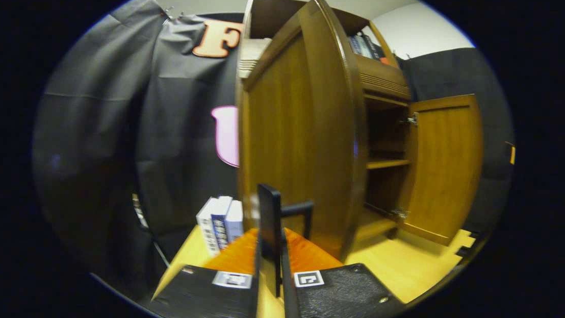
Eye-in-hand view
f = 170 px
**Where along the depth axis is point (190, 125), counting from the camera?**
53.8 cm.

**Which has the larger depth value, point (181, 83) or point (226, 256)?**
Point (181, 83).

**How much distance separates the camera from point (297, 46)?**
12.9 cm.

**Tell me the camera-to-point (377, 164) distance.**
39.3 cm.

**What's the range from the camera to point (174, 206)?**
50.0 cm.

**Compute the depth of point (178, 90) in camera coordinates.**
47.2 cm.

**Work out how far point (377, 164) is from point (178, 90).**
72.3 cm.

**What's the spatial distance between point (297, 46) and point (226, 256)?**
21.2 cm.

